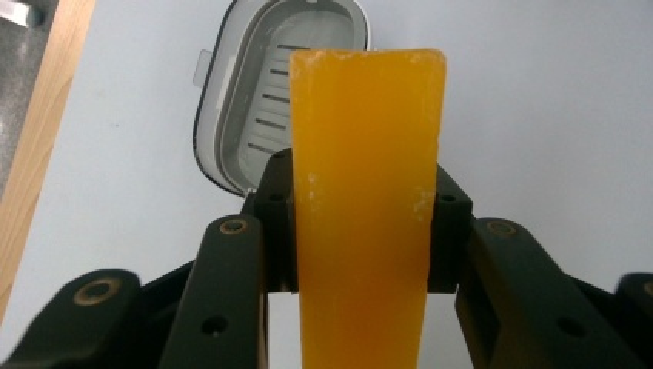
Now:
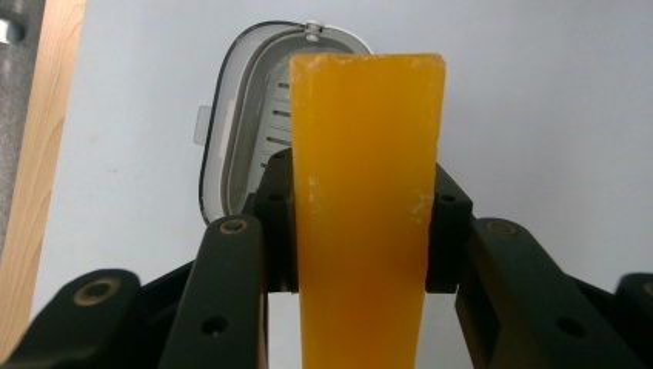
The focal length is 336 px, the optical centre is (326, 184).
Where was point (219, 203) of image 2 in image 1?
[212, 153]
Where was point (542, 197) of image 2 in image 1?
[519, 171]
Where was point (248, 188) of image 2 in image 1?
[242, 142]
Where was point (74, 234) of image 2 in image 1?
[71, 185]
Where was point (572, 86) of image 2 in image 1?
[551, 68]
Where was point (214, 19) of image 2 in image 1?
out of view
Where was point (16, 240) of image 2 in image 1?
[14, 192]
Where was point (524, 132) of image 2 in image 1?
[504, 109]
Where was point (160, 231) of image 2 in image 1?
[154, 186]
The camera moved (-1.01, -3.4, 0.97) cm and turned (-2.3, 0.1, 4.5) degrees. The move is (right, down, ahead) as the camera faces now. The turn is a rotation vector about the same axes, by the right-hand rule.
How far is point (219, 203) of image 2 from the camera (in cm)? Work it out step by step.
Match in image 1: (212, 153)
Lens distortion: small
With the camera's turn undone = (212, 153) rotated by (2.3, -0.1, -4.5) degrees = (208, 148)
Disparity in y = 148 − 203 = -55 px
Pixels from centre = 148 − 184 = -36 px
Depth = (focal length × move down − pixels from centre × move ahead) / disparity = (336 × (-3.4) − (-36) × 0.97) / (-55) = (-1142.4 − (-34.92)) / (-55) = -1107.48 / (-55) = 20.1 cm
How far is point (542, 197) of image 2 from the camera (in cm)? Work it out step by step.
Match in image 1: (519, 171)
Lens distortion: small
With the camera's turn undone = (519, 171) rotated by (2.3, -0.1, -4.5) degrees = (517, 142)
Disparity in y = 142 − 197 = -55 px
Pixels from centre = 142 − 184 = -42 px
Depth = (focal length × move down − pixels from centre × move ahead) / disparity = (336 × (-3.4) − (-42) × 0.97) / (-55) = (-1142.4 − (-40.74)) / (-55) = -1101.66 / (-55) = 20.0 cm
